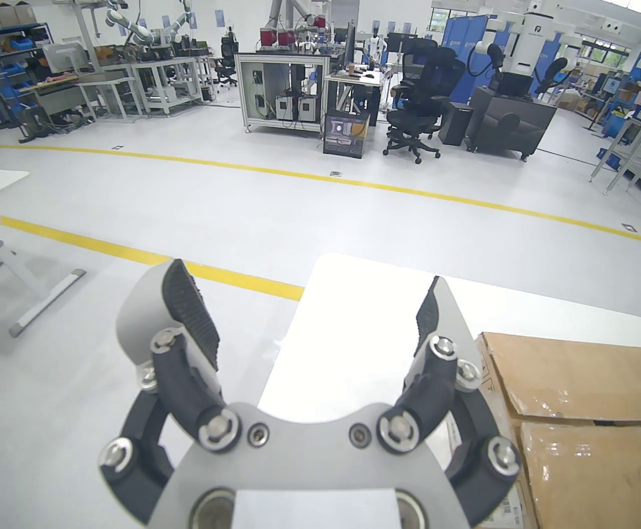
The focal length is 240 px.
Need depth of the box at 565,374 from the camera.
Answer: 11.5 inches.
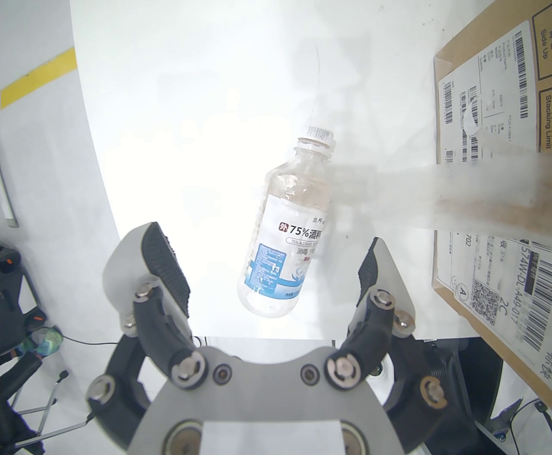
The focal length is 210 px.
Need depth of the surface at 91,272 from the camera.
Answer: 44.2 inches.
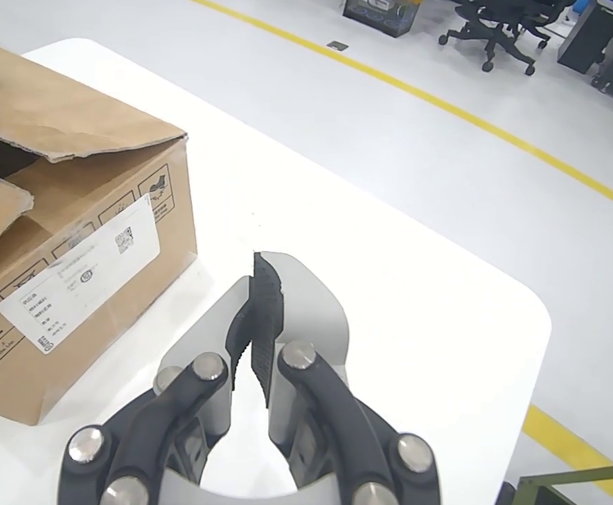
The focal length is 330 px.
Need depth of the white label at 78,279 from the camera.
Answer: 8.6 inches.
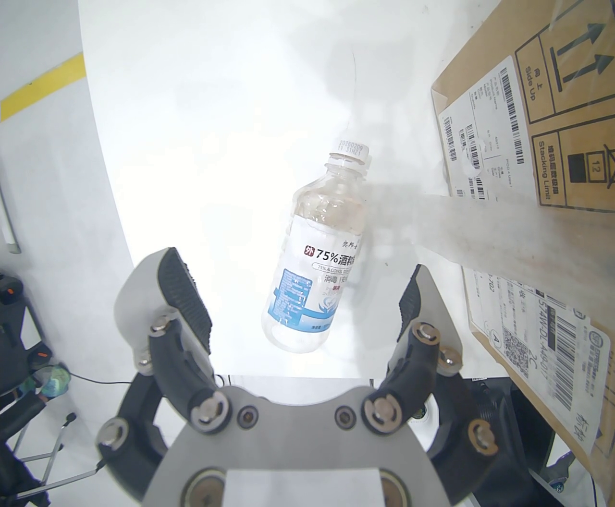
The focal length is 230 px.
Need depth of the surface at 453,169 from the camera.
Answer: 7.1 inches.
